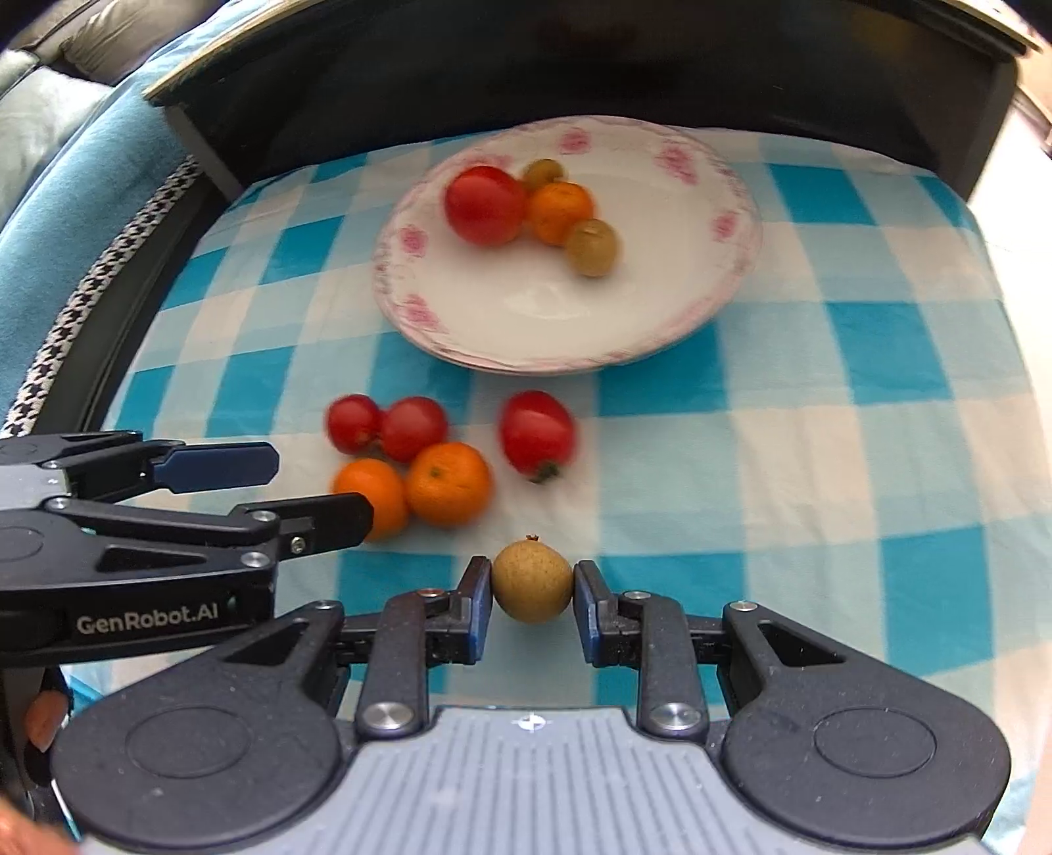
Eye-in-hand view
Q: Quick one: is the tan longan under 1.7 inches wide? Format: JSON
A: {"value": true}
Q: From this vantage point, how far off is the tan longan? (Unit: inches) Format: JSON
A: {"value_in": 5.1}
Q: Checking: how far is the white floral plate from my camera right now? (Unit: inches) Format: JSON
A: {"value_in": 8.4}
